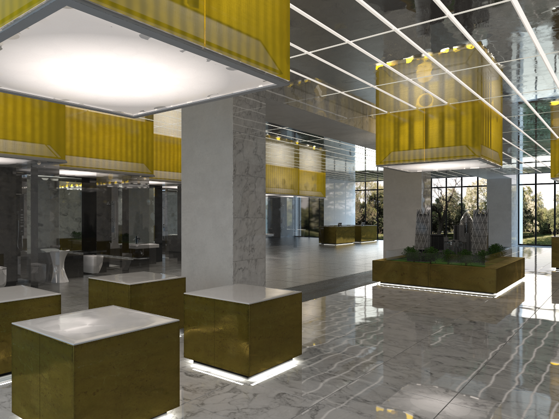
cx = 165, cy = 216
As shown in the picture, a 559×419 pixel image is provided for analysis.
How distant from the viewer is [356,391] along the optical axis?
6417 mm

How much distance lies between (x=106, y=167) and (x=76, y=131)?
1.61m

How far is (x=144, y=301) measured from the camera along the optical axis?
8806 millimetres

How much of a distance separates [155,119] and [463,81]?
947 centimetres

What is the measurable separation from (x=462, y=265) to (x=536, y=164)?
76.1ft

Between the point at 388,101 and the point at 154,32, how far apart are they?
12.1 m

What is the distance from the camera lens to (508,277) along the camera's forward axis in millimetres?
15394

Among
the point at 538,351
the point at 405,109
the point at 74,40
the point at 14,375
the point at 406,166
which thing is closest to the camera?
the point at 74,40

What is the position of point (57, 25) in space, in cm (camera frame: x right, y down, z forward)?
(-98, -174, 424)

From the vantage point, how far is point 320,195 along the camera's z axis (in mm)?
37649

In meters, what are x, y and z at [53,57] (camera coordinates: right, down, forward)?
(-1.22, -1.74, 5.09)

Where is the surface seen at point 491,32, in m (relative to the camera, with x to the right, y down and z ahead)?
(6.17, -3.48, 8.81)

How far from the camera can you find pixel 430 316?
11242mm

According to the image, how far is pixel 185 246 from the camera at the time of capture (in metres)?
11.7

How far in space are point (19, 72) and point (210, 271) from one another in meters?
6.90

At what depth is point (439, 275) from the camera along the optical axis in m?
15.1

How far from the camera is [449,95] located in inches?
528

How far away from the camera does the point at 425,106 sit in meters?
14.8

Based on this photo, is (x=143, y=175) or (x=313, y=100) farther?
(x=143, y=175)

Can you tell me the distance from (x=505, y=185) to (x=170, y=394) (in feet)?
135

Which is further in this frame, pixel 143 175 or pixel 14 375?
pixel 143 175

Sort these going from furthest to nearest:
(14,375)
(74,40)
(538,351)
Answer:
(538,351) > (14,375) > (74,40)

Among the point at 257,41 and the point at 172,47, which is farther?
the point at 257,41
